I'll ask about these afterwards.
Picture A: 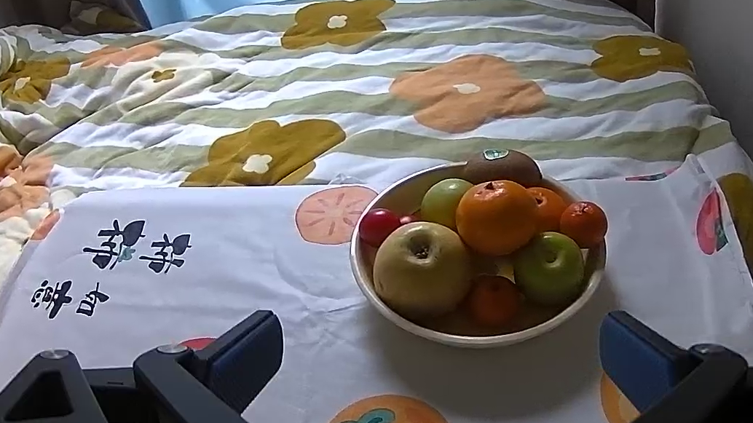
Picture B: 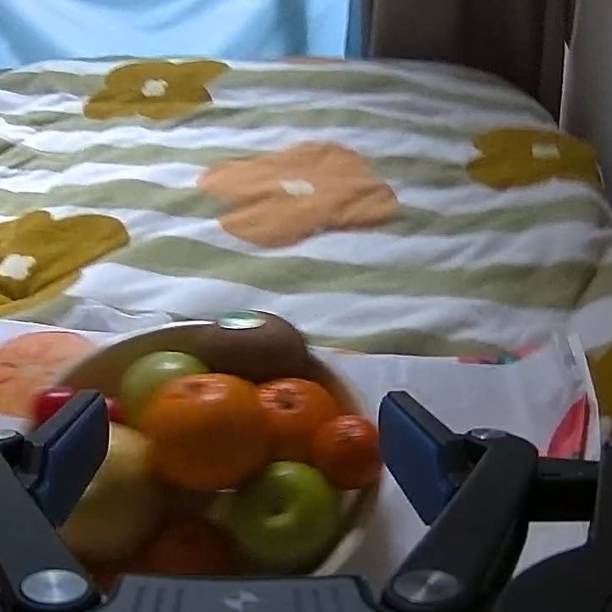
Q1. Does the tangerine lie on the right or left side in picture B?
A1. left

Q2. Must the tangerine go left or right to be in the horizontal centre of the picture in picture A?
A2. left

